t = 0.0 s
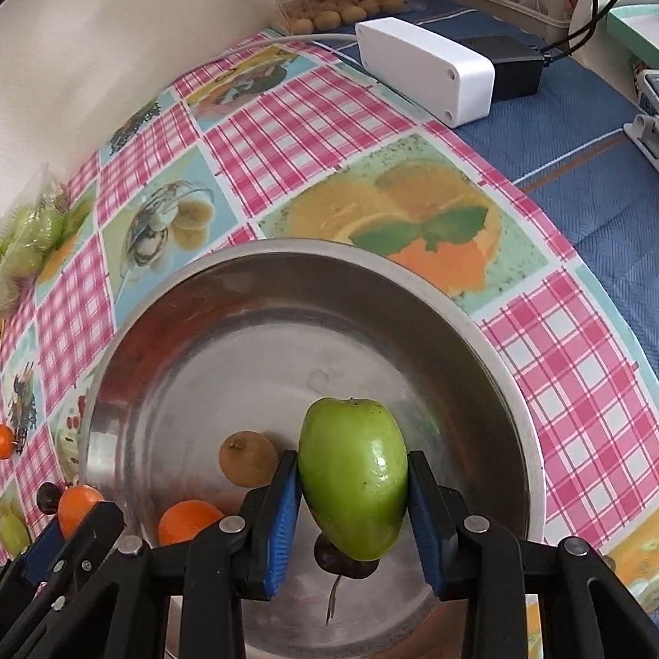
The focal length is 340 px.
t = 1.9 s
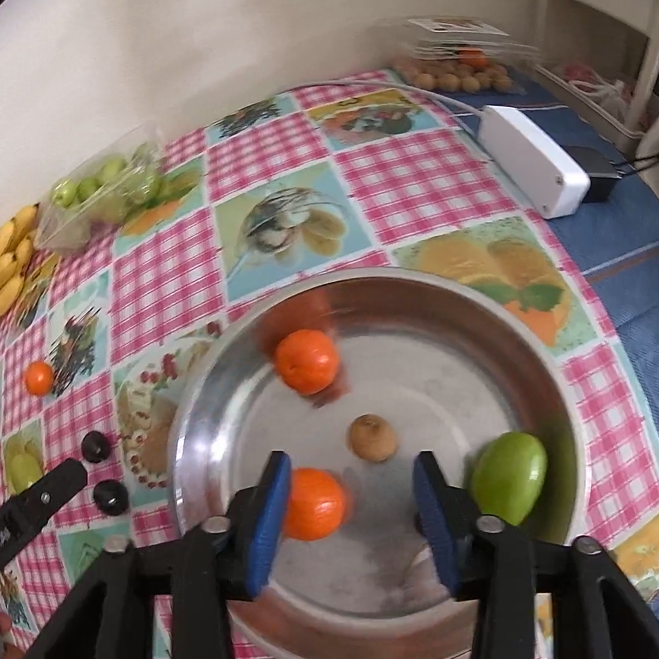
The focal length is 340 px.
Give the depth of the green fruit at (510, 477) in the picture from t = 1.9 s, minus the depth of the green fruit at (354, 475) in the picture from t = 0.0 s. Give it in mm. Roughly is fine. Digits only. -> 51
